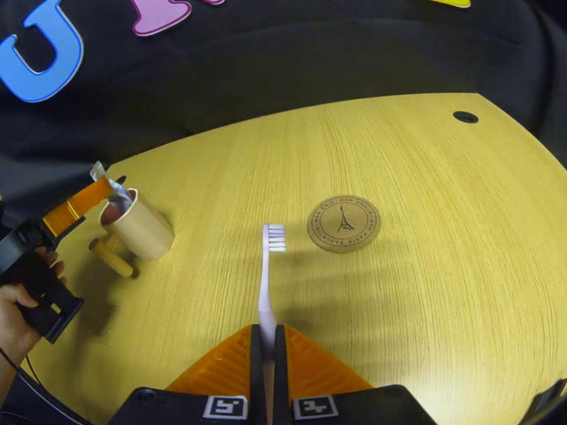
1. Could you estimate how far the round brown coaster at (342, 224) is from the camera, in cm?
31.1 cm.
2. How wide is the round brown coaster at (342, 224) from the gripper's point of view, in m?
0.094 m.
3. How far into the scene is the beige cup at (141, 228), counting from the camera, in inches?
13.0 in.
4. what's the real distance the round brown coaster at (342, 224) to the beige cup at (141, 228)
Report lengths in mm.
271 mm.
